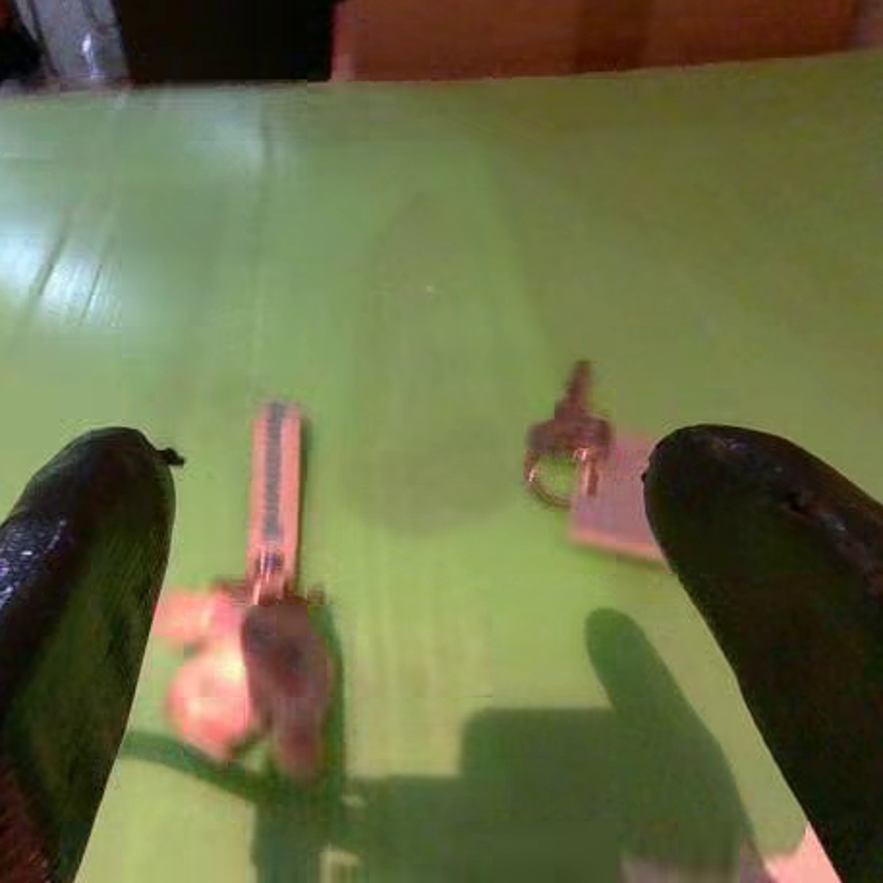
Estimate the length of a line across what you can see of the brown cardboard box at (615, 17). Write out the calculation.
Real size ≈ 31.4 cm
Opposite edges: (354, 17), (853, 17)
Apparent size = 853 − 354 = 499 px
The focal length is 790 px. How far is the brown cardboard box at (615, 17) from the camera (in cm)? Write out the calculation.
Distance = focal length × real size / apparent size = 790 × 31.4 / 499 = 49.7 cm
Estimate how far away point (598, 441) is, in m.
0.26
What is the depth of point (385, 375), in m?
0.28
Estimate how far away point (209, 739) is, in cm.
18.3
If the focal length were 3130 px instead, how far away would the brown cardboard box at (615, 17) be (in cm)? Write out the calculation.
Distance = focal length × real size / apparent size = 3130 × 31.4 / 499 = 197.0 cm
